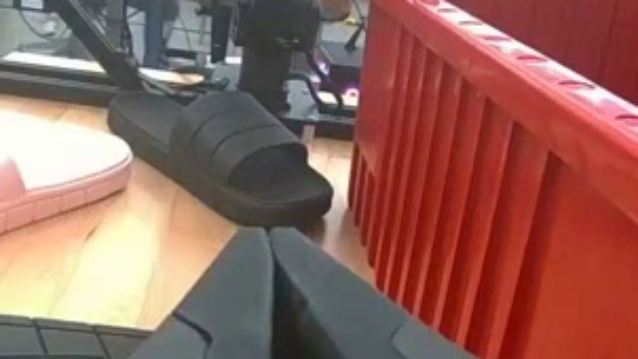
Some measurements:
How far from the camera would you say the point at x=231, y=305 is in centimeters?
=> 8.0
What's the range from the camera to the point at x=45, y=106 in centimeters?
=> 71.9
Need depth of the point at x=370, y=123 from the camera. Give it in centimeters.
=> 51.3
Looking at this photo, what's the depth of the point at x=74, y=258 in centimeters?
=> 45.2
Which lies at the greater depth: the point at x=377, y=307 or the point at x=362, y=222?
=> point at x=362, y=222
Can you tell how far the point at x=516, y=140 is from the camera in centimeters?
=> 25.2
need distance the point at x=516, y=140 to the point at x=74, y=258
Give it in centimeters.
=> 31.6
